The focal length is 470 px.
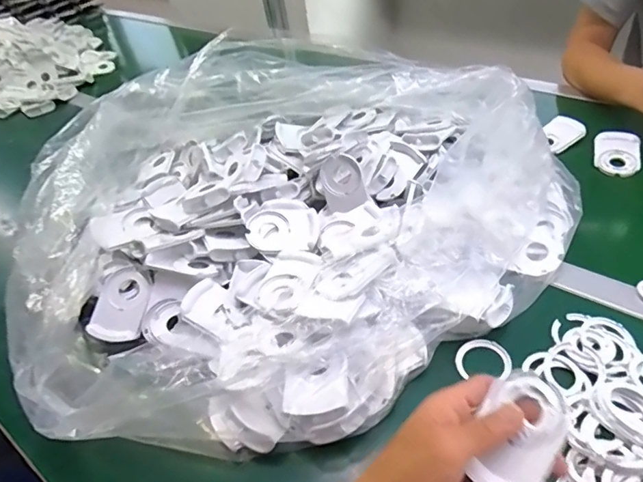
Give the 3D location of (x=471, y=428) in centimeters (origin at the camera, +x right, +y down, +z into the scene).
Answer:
(10.1, 12.6, 31.3)

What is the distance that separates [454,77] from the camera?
65.6 cm

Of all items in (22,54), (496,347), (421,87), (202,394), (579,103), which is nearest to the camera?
(202,394)

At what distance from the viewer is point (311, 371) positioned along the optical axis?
1.331 feet

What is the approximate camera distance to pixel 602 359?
420 mm

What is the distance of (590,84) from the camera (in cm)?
74.1

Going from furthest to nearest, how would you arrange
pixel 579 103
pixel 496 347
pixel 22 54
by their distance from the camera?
pixel 22 54 > pixel 579 103 > pixel 496 347

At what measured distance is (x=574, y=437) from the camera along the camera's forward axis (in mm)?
373

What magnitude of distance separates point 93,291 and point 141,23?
155.4 centimetres

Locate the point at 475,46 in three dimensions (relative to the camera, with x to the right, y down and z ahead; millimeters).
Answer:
(651, -822, 1969)

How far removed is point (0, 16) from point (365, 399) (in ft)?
5.680

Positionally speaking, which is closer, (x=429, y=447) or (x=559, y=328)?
(x=429, y=447)

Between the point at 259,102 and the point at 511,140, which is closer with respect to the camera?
the point at 511,140

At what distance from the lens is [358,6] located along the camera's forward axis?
1.737 meters

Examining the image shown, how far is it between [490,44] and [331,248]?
1.785 m

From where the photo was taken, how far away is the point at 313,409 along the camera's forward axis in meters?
0.399

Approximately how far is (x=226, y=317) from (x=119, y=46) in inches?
70.35

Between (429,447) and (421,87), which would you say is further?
(421,87)

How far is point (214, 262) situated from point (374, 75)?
37.2cm

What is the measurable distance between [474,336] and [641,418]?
0.501 feet

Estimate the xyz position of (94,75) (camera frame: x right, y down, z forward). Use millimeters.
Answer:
(-536, -393, 1165)

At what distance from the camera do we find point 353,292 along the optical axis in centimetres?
47.8

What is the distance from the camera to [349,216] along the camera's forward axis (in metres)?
0.568
